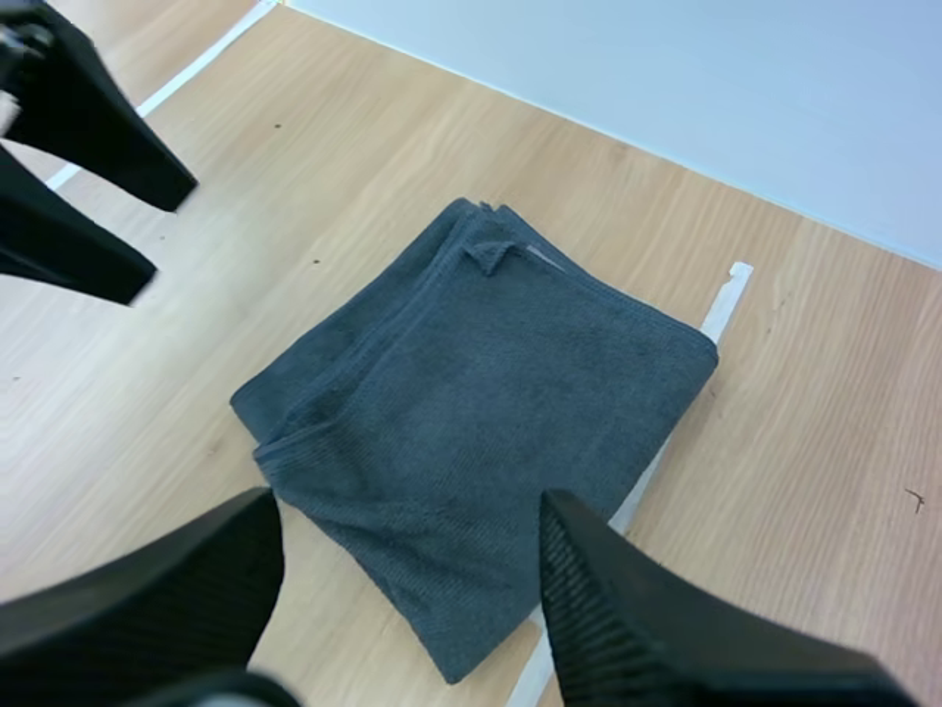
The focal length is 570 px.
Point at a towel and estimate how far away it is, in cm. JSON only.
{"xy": [473, 396], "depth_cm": 31.2}
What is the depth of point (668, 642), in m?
0.07
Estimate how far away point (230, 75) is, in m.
0.45
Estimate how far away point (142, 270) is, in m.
0.21
